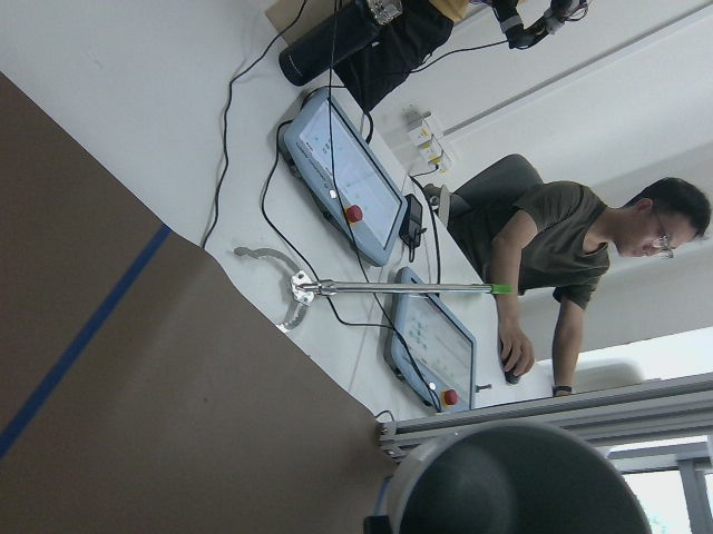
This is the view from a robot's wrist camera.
Prompt: Where along the depth axis is pixel (x=96, y=475), counting from the camera, in centimetres? Reply in plain English.
Response: The photo places pixel (x=96, y=475) at a depth of 36.7 cm.

Prompt: What's the z-distance of pixel (x=448, y=372) from the camera, in centimetres? Reply in plain English.
Response: Judging by eye, pixel (x=448, y=372) is 102.1 cm from the camera.

Prompt: Given pixel (x=236, y=223) and pixel (x=315, y=378), return the one farther from the camera. Reply in plain English.
Response: Given pixel (x=236, y=223) and pixel (x=315, y=378), the farther one from the lens is pixel (x=236, y=223).

Prompt: For this image, is the camera closer to pixel (x=516, y=129) or not, when compared with pixel (x=12, y=409)?
Response: No.

